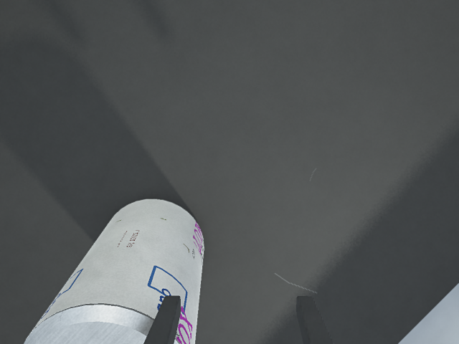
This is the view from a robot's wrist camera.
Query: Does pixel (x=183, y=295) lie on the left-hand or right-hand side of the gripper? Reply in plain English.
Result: Relative to the end effector, pixel (x=183, y=295) falls on the left.
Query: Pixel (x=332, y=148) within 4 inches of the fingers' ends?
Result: nope
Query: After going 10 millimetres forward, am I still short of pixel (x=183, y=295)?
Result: yep
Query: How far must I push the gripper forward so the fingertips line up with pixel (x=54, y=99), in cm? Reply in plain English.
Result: Only counting the approach direction, pixel (x=54, y=99) is forward of the fingertip plane by 11.3 centimetres.
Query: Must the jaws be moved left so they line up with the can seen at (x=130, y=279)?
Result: yep
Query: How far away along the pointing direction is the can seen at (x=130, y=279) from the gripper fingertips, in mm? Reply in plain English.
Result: In the gripper's forward direction, the gap from the tips to the can seen at (x=130, y=279) measures 16 millimetres.
